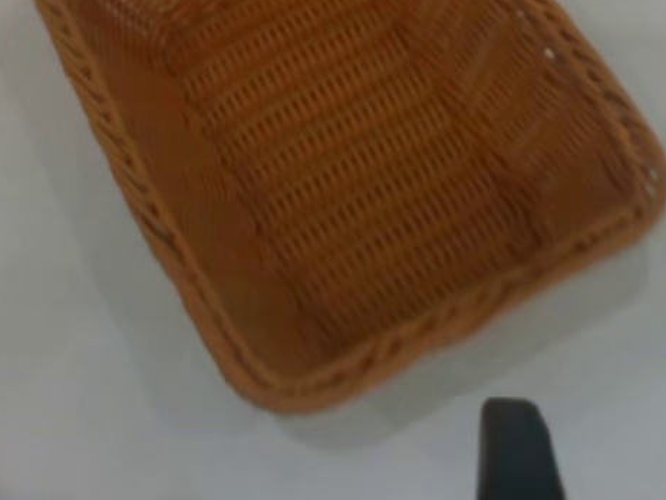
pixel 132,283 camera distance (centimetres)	45.0
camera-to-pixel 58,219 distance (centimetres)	46.6
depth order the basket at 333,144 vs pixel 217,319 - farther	basket at 333,144
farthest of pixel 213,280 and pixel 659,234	pixel 659,234
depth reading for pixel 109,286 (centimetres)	45.1
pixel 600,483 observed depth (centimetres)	39.2
